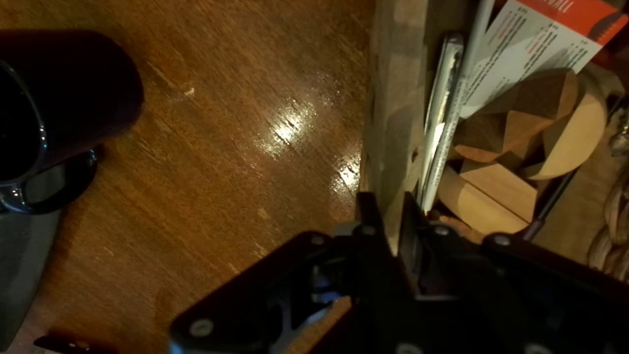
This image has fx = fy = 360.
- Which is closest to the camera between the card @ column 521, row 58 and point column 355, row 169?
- It's the card @ column 521, row 58.
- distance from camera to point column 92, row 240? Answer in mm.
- About 340 mm.
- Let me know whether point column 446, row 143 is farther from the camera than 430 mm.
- no
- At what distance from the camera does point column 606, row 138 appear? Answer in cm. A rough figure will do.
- It's roughly 24 cm from the lens.
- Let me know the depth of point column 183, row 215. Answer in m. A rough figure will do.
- Approximately 0.32 m.
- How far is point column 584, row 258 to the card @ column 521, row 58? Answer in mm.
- My estimate is 161 mm.
